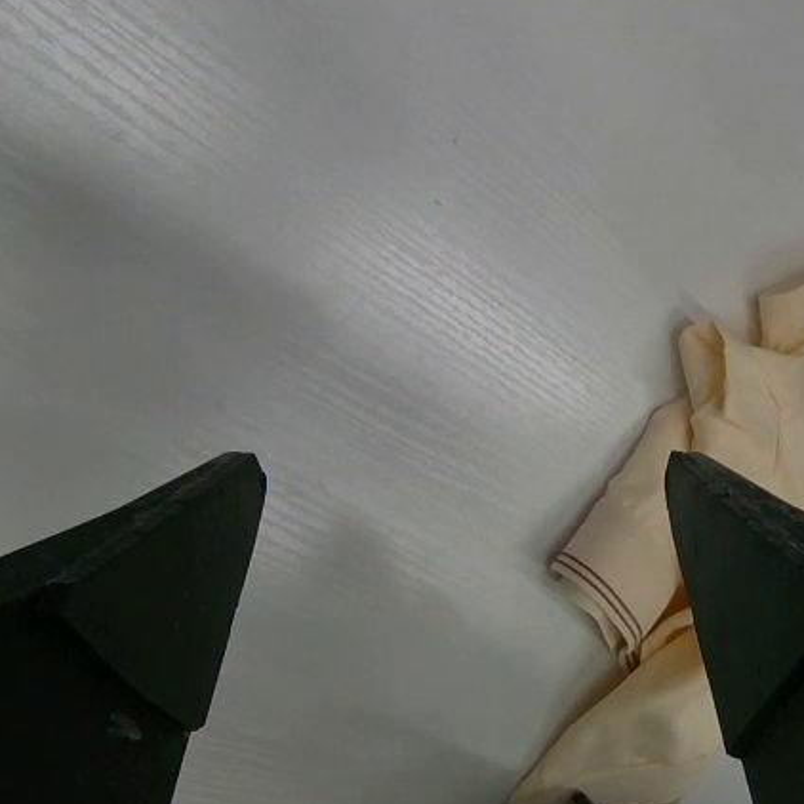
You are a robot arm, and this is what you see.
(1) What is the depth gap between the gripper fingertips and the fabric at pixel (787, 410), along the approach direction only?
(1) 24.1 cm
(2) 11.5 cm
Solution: 2
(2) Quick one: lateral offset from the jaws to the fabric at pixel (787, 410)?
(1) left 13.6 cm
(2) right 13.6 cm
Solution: 2
